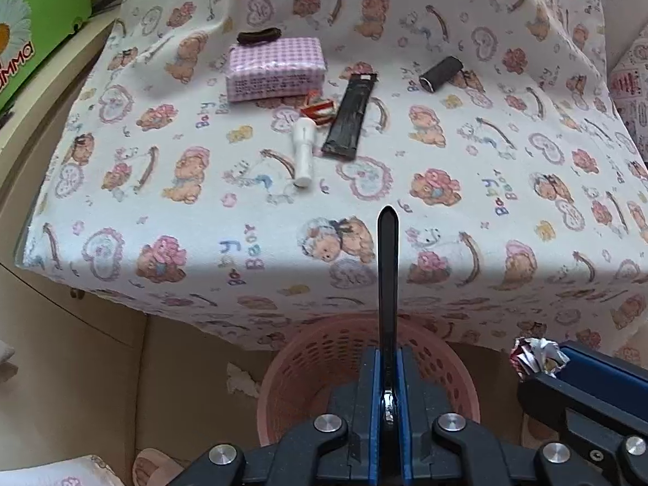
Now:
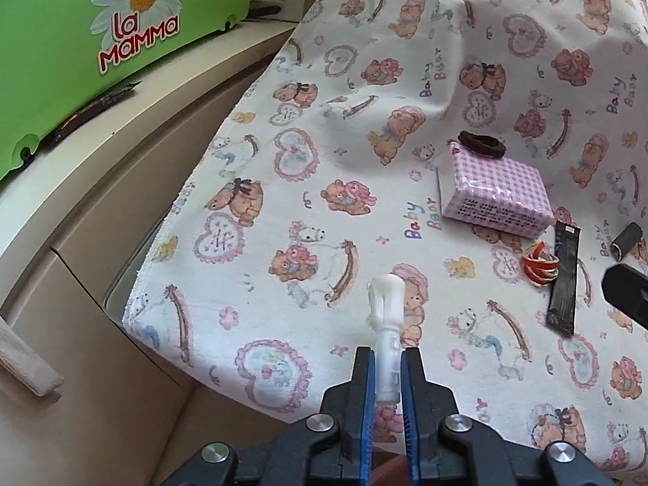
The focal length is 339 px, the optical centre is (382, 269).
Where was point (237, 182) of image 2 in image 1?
[76, 139]
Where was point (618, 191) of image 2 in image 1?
[420, 32]
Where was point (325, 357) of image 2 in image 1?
[134, 227]
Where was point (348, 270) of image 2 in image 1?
[150, 165]
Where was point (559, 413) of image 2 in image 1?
[335, 224]
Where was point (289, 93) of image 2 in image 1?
[118, 62]
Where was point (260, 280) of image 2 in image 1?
[96, 196]
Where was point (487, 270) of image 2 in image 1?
[265, 129]
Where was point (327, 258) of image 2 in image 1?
[138, 164]
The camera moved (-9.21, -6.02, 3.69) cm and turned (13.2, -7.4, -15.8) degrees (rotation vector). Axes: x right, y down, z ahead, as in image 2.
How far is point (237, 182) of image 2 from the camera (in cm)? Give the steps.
Match in image 1: (76, 139)
Lens distortion: too large to triangulate
Depth by eye ≈ 17.0 cm
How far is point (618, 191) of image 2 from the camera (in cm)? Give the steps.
Match in image 1: (420, 32)
Lens distortion: too large to triangulate
Depth by eye ≈ 24.0 cm
